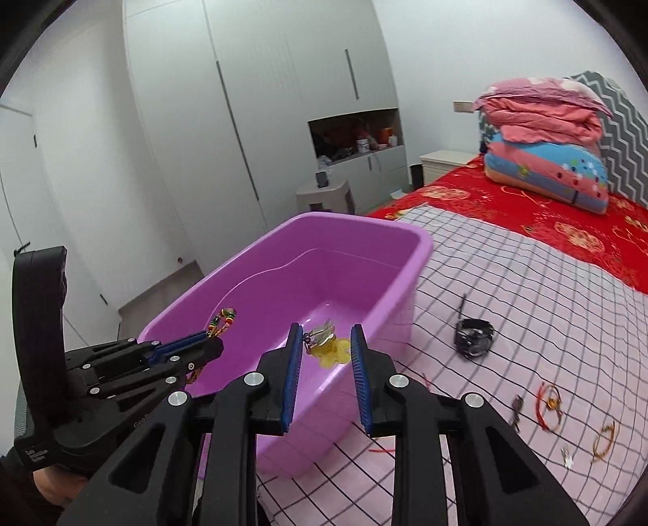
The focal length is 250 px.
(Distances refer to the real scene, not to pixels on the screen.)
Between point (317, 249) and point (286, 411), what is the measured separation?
381 millimetres

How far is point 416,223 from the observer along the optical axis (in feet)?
2.30

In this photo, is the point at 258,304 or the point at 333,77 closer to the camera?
the point at 258,304

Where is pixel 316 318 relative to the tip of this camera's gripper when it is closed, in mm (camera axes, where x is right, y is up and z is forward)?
(-18, -44, 342)

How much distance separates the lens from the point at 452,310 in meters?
0.41

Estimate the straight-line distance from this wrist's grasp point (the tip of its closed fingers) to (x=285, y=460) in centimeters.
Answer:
16.1

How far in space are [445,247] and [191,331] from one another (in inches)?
22.70

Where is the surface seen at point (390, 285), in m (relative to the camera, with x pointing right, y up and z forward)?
(0.098, -0.014, 0.372)

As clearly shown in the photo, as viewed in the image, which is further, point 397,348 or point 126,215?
point 126,215

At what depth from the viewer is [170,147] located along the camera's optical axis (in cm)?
104.5

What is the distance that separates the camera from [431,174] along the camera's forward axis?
1621 millimetres

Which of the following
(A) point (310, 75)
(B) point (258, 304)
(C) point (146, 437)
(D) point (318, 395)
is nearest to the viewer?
(C) point (146, 437)

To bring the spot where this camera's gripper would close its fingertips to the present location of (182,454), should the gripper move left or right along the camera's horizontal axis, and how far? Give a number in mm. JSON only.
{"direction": "left", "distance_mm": 41}

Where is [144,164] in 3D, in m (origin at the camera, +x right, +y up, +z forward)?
(-1.359, 0.837, 1.359)

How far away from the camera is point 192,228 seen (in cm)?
132.7

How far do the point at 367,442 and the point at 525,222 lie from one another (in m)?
0.78

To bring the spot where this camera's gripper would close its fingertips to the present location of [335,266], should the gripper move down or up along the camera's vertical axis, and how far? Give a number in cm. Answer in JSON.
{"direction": "up", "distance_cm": 5.3}

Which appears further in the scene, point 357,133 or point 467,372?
point 357,133

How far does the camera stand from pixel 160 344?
15.3cm

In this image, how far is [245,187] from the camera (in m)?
1.42

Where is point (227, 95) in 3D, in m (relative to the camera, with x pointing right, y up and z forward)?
(-0.577, 1.052, 1.085)

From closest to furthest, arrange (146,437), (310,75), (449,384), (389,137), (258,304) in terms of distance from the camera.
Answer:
(146,437)
(449,384)
(258,304)
(310,75)
(389,137)

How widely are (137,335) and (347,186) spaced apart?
1.76 m

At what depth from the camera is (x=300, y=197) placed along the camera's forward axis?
1377 millimetres

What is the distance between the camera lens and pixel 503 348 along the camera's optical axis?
0.32 metres

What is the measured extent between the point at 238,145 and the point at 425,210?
3.760 ft

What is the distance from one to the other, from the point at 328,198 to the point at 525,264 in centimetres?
107.1
